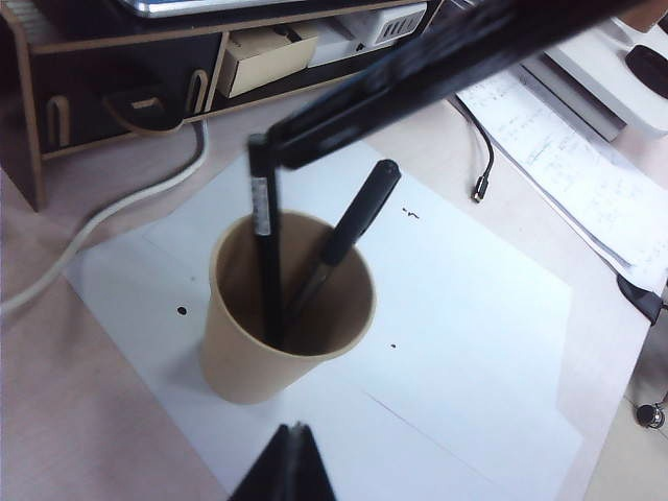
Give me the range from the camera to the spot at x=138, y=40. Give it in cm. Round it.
~23 centimeters

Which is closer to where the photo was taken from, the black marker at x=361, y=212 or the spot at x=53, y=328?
The black marker at x=361, y=212

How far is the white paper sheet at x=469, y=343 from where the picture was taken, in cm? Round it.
~35 centimeters

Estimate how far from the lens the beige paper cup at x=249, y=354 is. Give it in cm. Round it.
~19 centimeters

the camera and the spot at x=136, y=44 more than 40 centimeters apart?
No

